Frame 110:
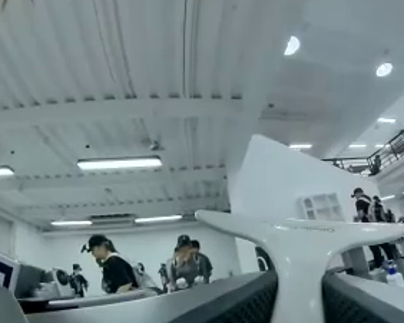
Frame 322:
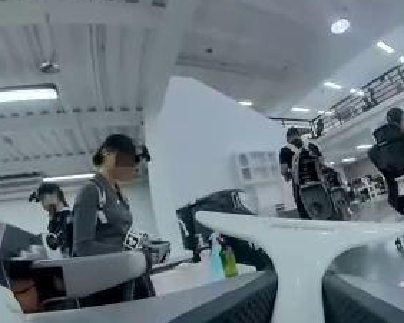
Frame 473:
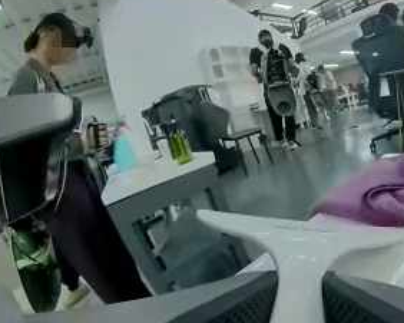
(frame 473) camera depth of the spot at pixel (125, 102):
276 centimetres
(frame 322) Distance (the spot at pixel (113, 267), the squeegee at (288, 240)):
15 centimetres
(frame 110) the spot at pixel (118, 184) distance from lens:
432 centimetres
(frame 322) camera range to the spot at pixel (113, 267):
18 centimetres
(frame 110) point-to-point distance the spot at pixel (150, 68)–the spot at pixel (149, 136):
120 centimetres
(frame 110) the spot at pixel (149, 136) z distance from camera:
319 centimetres
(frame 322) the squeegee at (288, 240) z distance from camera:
10 centimetres
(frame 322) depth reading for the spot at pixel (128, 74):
269 centimetres
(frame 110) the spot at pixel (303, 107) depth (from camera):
686 centimetres
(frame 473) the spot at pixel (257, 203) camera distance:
147 centimetres
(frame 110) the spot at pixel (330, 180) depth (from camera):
422 centimetres
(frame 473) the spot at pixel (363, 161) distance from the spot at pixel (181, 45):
303 centimetres
